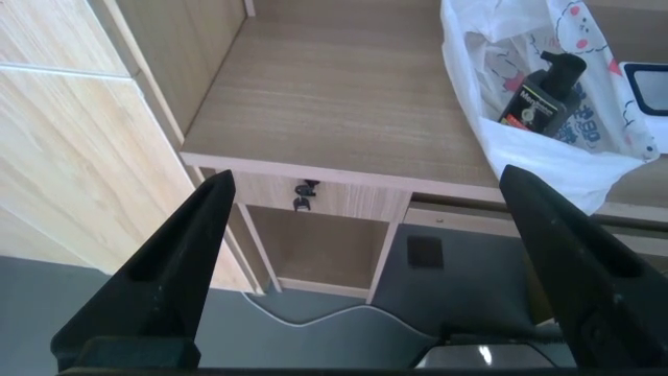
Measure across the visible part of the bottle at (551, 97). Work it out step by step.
Real size ≈ 6.3 cm
Edges: (524, 79), (573, 112)
Size in pixels = √((573 − 524)² + (112 − 79)²) = 59 px
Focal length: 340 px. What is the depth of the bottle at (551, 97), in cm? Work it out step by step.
Depth = focal length × real size / size in pixels = 340 × 6.3 / 59 = 36.3 cm
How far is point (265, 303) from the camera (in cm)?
103.6
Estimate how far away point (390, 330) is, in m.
0.998
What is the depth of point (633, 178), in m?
0.443
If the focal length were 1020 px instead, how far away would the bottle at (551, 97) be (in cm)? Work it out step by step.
Depth = focal length × real size / size in pixels = 1020 × 6.3 / 59 = 108.9 cm
